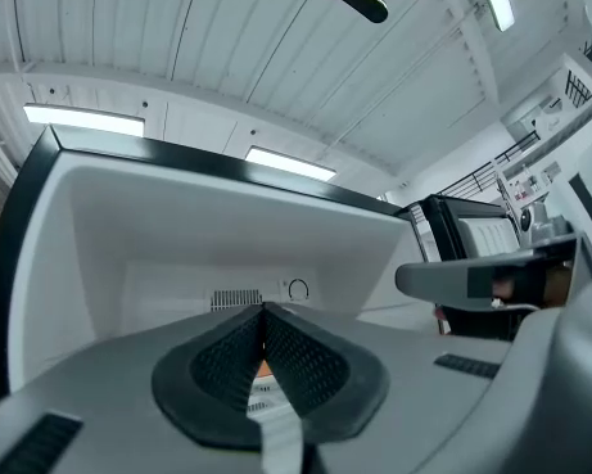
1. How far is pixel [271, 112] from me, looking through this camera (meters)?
1.70 metres from the camera.
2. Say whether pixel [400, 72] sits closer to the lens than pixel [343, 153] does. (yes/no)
Yes.
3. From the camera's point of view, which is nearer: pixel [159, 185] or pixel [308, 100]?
Pixel [159, 185] is nearer.
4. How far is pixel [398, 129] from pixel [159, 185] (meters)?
About 2.93 metres, straight-line.
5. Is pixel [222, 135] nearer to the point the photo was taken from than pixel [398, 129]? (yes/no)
Yes.
